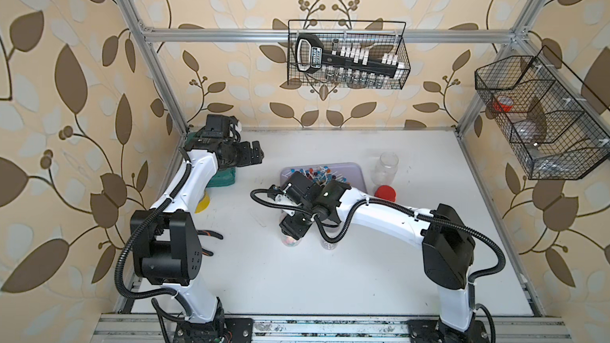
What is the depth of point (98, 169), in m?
0.770
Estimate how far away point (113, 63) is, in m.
0.835
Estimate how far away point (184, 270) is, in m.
0.477
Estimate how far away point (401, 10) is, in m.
0.885
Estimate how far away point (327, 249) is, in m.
0.895
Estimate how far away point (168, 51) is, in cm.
100.0
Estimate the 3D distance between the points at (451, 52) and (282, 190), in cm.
76.9
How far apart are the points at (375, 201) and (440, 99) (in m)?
0.763
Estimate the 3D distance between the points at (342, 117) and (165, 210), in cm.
87.8
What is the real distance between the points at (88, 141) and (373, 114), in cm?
96.7
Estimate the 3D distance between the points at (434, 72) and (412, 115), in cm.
20.3
